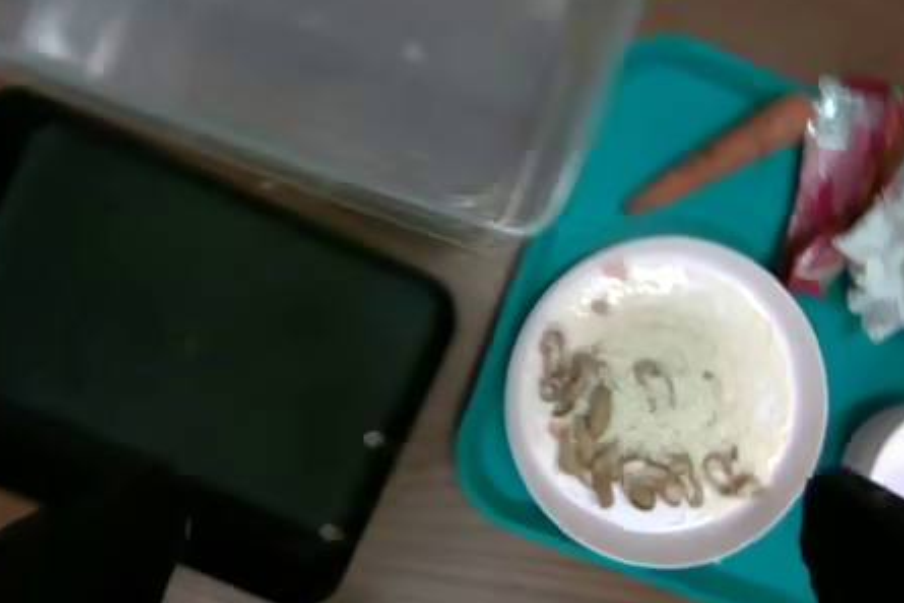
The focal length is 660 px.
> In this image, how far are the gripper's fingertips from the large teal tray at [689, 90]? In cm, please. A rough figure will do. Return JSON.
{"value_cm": 36}
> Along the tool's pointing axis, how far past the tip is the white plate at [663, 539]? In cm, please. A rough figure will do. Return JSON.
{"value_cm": 20}
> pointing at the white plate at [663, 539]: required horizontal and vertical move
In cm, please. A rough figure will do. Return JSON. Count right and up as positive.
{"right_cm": 10, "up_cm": -24}
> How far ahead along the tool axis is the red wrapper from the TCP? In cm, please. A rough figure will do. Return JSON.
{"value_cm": 31}
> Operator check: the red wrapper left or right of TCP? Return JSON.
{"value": "right"}
